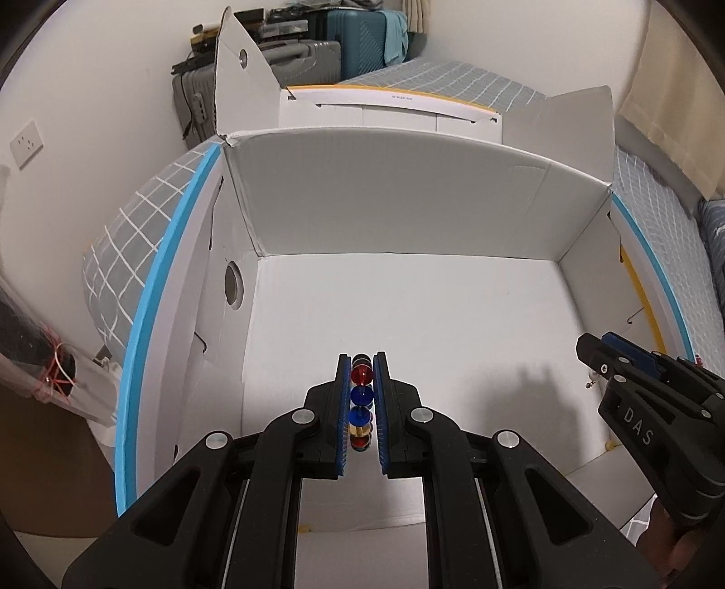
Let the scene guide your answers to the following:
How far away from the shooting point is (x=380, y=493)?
0.491 feet

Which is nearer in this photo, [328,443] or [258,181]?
[328,443]

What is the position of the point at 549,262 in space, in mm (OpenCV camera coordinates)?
(217, -40, 265)

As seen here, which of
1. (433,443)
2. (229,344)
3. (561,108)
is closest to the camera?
(433,443)

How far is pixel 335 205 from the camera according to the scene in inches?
7.79

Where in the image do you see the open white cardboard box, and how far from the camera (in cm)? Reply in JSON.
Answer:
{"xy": [408, 213], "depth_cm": 20.9}

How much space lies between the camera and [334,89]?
31.2cm

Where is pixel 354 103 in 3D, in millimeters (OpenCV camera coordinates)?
(-9, -270, 322)

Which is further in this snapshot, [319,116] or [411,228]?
[319,116]

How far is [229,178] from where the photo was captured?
157 mm

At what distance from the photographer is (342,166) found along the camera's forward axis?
0.556ft

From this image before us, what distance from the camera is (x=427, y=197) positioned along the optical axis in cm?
19.6

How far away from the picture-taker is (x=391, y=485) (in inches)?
6.02

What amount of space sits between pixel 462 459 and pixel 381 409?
0.104ft

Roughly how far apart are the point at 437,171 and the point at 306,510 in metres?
0.247

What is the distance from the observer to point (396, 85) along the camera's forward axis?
610mm

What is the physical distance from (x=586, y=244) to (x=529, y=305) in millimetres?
99

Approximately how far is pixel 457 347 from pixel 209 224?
0.635 feet
